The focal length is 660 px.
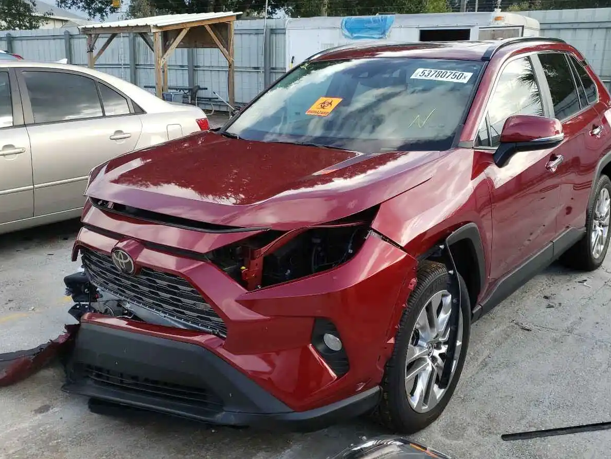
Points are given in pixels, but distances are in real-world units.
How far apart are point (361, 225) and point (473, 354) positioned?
1.71 meters

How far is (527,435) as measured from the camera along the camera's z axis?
3102 millimetres

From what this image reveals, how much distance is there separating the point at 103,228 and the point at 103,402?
0.77 metres

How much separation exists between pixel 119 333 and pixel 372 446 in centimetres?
114

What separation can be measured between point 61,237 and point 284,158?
12.2ft

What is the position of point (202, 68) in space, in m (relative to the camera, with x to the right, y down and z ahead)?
(-2.91, -4.54, 18.72)

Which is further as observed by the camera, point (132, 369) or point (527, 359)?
point (527, 359)

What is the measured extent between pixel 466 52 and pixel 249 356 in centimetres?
238

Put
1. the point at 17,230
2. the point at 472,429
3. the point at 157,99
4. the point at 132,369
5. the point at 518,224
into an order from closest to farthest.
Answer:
the point at 132,369 < the point at 472,429 < the point at 518,224 < the point at 17,230 < the point at 157,99

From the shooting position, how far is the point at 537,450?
299cm

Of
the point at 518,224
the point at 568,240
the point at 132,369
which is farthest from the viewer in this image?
the point at 568,240

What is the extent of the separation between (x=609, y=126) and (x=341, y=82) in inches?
100

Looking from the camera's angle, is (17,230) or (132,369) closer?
(132,369)

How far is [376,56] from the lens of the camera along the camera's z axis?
13.5ft

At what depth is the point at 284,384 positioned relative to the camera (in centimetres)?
249

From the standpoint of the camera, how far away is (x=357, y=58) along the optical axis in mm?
4196

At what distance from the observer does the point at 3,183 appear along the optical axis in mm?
5219

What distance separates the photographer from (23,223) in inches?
216

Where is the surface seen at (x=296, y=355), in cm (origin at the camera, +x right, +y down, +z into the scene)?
(-3, 47, 249)

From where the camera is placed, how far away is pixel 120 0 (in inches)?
1179

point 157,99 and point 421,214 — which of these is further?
point 157,99

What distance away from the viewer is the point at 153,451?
2920mm

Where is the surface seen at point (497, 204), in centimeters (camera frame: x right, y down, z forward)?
(100, -13, 344)
